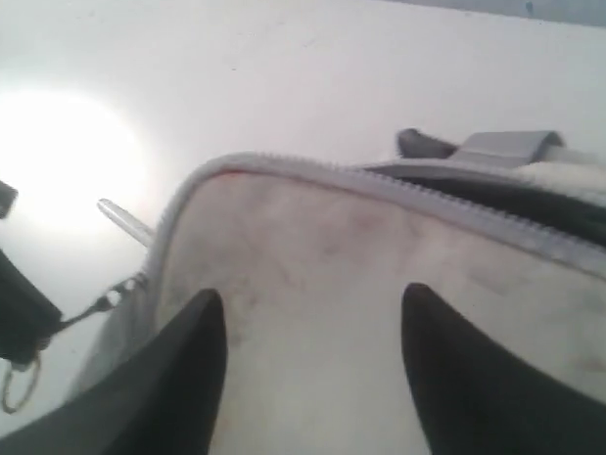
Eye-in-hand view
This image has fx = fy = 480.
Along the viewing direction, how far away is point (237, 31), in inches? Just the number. 20.2
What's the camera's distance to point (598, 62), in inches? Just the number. 12.6
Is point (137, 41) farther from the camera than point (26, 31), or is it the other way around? point (26, 31)
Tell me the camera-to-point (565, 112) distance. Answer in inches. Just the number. 12.4
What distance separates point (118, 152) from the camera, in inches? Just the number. 19.7
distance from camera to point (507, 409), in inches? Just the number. 2.7
